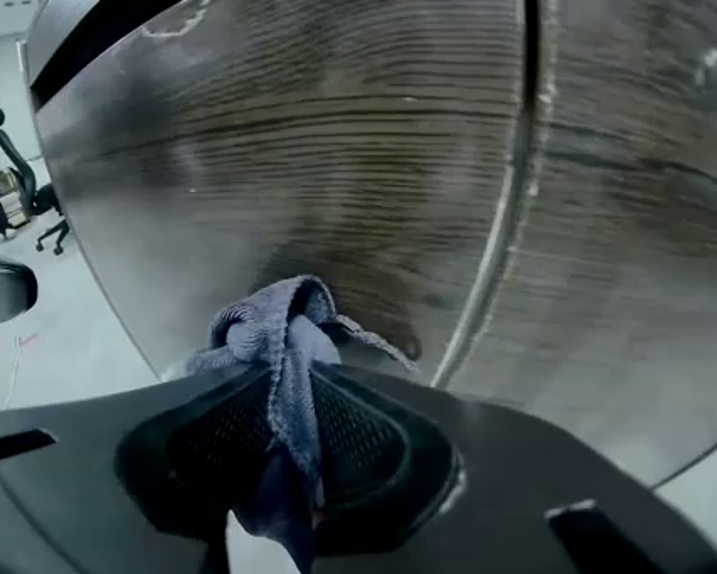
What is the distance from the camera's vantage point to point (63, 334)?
579 millimetres

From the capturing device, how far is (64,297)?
27.79 inches

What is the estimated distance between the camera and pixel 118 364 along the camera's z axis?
583 mm

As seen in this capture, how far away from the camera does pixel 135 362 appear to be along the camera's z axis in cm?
60.7

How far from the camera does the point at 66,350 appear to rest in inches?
21.35

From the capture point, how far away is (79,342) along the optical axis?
58.5 centimetres

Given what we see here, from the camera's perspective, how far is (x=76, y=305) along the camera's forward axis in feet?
2.276

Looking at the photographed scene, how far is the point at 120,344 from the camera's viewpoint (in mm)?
634

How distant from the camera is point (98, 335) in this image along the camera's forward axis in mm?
628

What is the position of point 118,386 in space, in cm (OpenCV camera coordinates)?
(-67.0, 33.5, 53.7)
